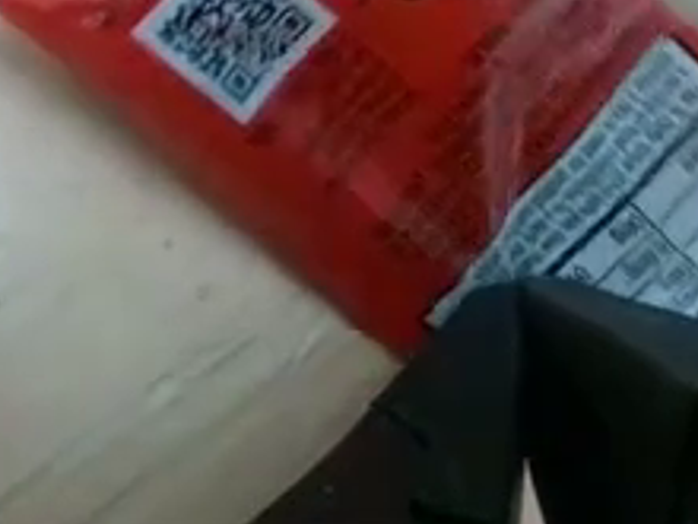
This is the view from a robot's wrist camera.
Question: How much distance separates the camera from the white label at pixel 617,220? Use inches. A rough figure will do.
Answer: 4 in

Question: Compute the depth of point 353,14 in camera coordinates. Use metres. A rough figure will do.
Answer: 0.11 m

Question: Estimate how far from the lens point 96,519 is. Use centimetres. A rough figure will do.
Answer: 10 cm

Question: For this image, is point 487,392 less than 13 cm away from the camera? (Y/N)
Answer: Y

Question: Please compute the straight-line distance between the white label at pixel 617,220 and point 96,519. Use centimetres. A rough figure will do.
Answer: 6 cm

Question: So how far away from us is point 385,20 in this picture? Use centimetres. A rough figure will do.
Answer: 11 cm

